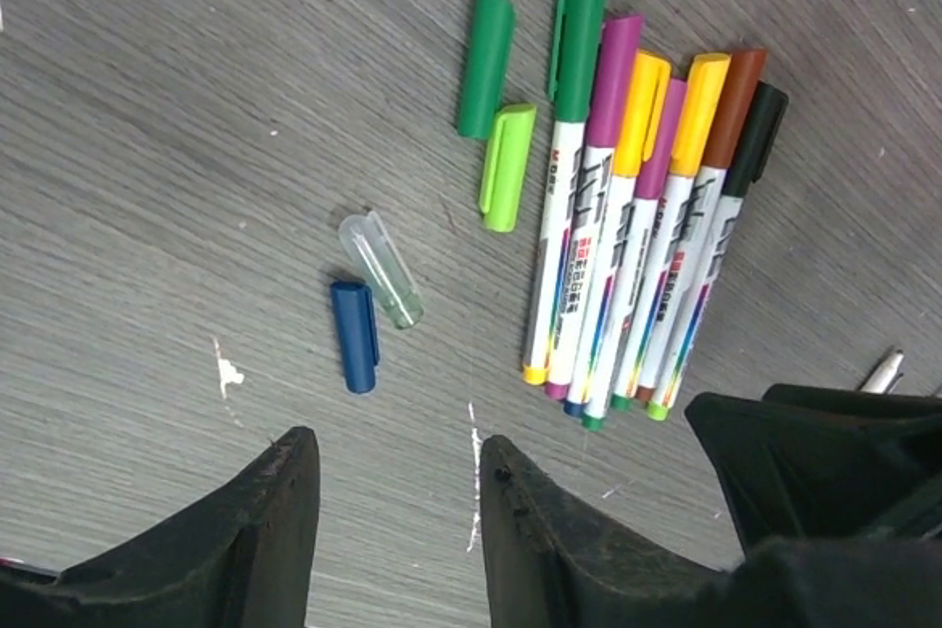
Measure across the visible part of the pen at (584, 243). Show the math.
True size ≈ 13.8 cm
Endpoints: (558, 398), (623, 18)
Size in the image = sqrt((623 - 558)^2 + (398 - 18)^2) = 386 px
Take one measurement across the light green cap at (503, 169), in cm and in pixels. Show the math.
True size ≈ 4.1 cm
Endpoints: (492, 230), (516, 106)
Size in the image = sqrt((516 - 492)^2 + (230 - 106)^2) = 126 px
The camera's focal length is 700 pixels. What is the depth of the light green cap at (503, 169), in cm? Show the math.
Distance from the camera = focal length * true size / size in the image = 700 * 4.1 / 126 = 22.8 cm
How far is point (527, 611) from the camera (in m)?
0.087
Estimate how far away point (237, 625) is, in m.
0.078
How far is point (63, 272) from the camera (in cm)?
21.1
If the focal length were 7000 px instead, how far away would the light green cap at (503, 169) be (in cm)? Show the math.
Distance from the camera = focal length * true size / size in the image = 7000 * 4.1 / 126 = 227.8 cm
